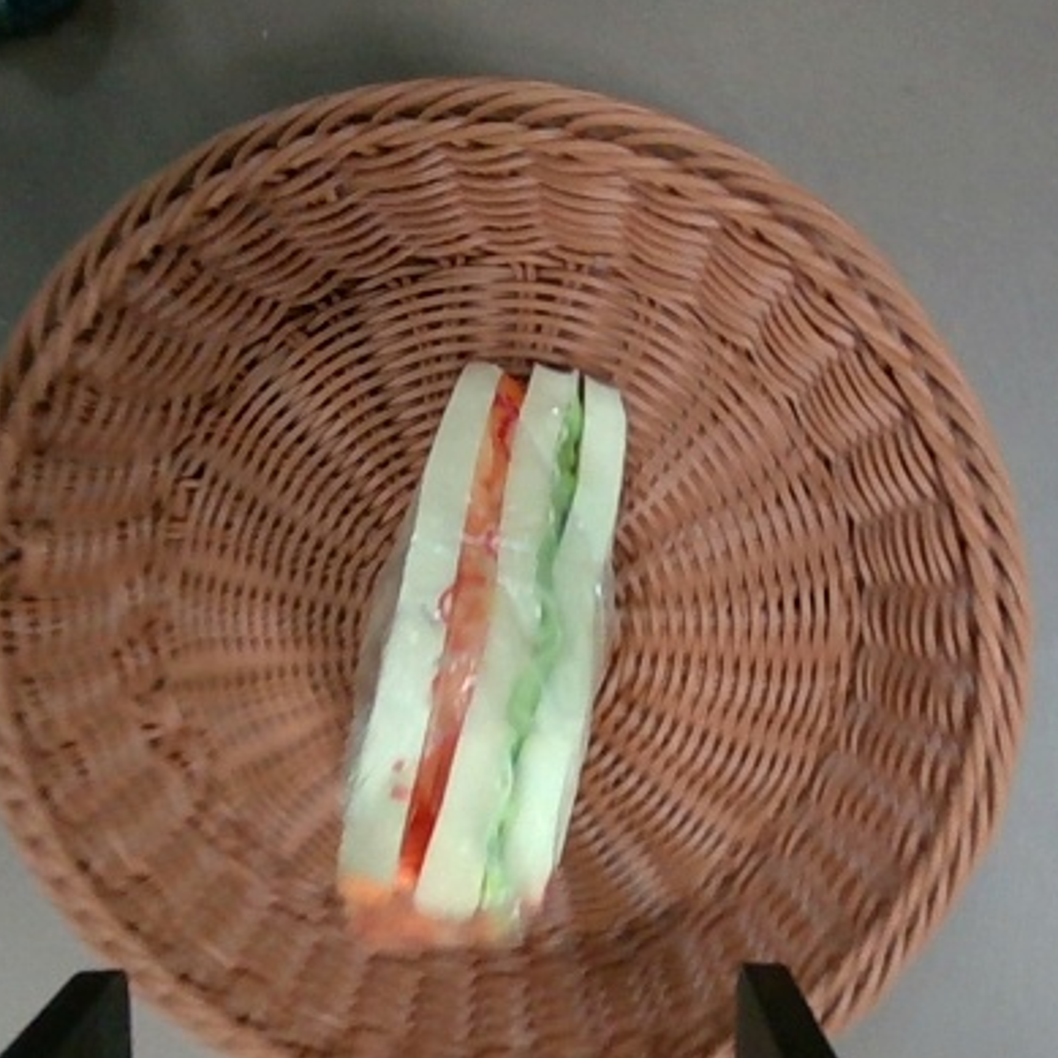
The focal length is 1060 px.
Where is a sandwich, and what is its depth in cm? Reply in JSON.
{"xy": [485, 664], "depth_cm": 26.5}
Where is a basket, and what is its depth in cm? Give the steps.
Pixel: (847, 441)
Opposite edges: (42, 289), (936, 922)
Span in pixels = √((936 − 42)² + (922 − 289)²) = 1095 px
Actual span ≈ 28.6 cm
Depth = focal length × actual span ÷ span in pixels = 1060 × 28.6 ÷ 1095 = 27.7 cm
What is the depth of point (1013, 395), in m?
0.301
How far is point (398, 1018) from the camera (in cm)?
31.0
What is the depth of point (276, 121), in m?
0.253
